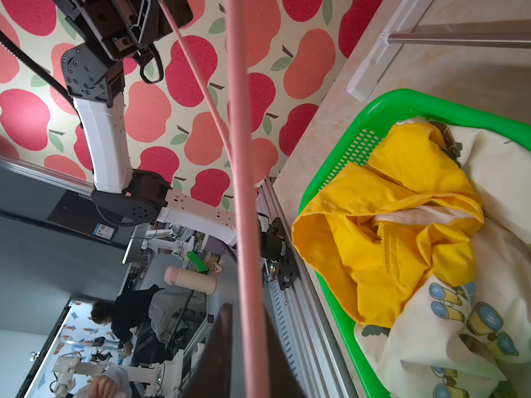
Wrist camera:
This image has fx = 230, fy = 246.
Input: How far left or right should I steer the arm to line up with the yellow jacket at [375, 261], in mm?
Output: About 174mm to the right, I think.
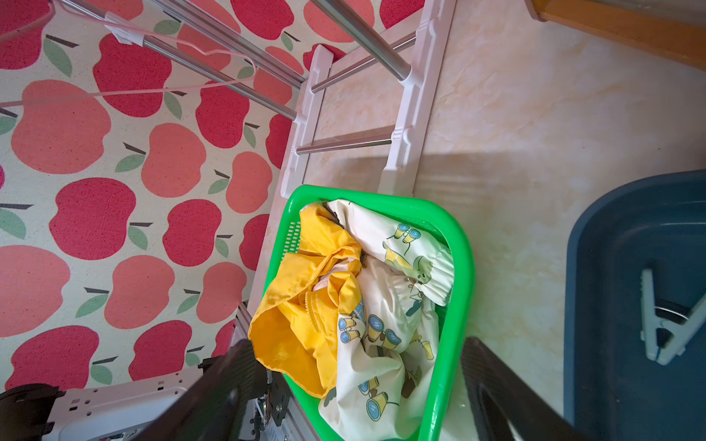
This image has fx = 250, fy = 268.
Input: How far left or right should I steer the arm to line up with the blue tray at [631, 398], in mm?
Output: About 202mm to the right, I think.
